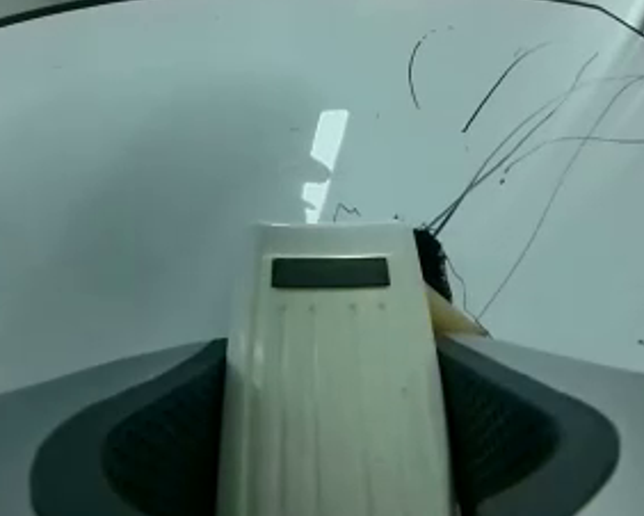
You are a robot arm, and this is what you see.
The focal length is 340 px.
- Can you tell me which is farther away, the eraser near <341, 478> or the surface at <323, 265>?
= surface at <323, 265>
- Pick the farther one: the surface at <405, 364> or the surface at <373, 117>.
= surface at <373, 117>
- Give me the direct distance from the surface at <323, 265> to the surface at <373, 117>. [meters] No need to be exact. Just the number.
= 0.11
- From where this photo was taken, how far away is the surface at <622, 352>? [meters] No need to be exact. Just the number.
= 0.12
- At what distance from the camera does the surface at <94, 113> appear? [meters] No need to be exact. Just the number.
= 0.16
- What's the depth of the surface at <361, 252> in this frame? [meters] No need to be exact. Just the number.
= 0.11
- How far from the camera would you say the surface at <508, 295> is? [meters] No need to be exact. Just the number.
= 0.13
